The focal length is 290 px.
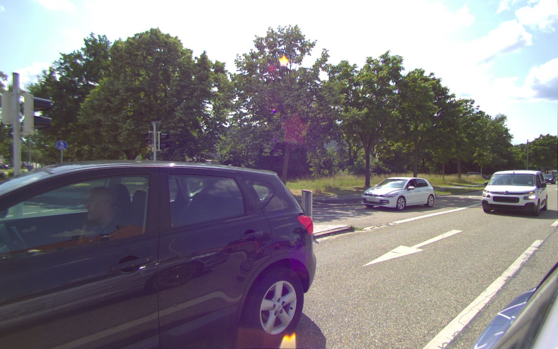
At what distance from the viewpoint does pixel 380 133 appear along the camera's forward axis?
2537cm

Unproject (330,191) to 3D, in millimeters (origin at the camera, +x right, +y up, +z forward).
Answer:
(3913, -1385, 20684)

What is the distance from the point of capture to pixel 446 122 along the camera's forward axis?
29524 millimetres

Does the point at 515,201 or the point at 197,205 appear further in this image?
the point at 515,201

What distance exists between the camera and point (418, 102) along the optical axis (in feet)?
76.6

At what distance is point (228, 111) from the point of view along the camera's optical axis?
61.8ft

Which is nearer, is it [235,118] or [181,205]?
[181,205]

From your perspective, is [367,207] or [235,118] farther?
[235,118]

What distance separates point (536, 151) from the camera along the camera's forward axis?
3030 inches

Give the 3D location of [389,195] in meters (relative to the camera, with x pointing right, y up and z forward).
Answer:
(4.95, -1.01, 12.55)

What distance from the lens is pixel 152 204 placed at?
3.46 m

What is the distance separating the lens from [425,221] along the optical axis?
30.7ft

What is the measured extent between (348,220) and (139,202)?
7.31 m

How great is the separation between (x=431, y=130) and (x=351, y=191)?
15.2 m

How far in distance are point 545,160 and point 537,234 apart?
96160 millimetres

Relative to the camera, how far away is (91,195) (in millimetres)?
2024

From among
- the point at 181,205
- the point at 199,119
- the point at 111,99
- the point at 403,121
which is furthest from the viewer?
the point at 403,121

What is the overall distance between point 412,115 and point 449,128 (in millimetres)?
4711

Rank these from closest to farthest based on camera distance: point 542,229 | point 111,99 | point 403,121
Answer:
point 542,229 → point 111,99 → point 403,121

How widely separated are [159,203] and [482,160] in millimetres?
67757

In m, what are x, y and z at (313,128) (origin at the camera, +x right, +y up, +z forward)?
(2.59, 2.75, 19.43)

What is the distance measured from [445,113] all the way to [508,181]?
2093 cm

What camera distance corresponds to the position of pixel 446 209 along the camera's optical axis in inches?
494
